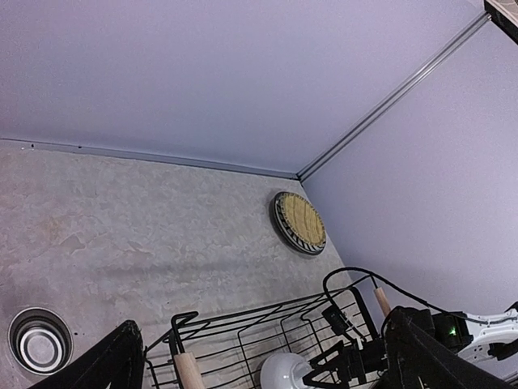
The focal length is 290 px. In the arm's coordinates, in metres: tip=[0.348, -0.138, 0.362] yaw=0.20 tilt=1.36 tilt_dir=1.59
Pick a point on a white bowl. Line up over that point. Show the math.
White bowl: at (285, 369)
Spot straight below the gripper: (97, 388)
Error right in the picture ≈ 0.291 m
Error up in the picture ≈ 0.084 m
Picture right, in the arm's axes = (cos(yaw), sin(yaw)) = (cos(0.20), sin(0.20)) = (0.980, 0.199)
Picture up, in the arm's axes = (-sin(yaw), cos(yaw)) = (-0.199, 0.980)
Move = error right · picture right + error up · picture up = 0.291 · (0.980, 0.199) + 0.084 · (-0.199, 0.980) = (0.268, 0.140) m
Goal = tip + move = (0.348, -0.138) + (0.268, 0.140) = (0.616, 0.002) m
Length of the move = √(0.268² + 0.140²) = 0.302 m
Already lined up (within 0.02 m)? 0.302 ≥ 0.02, so no
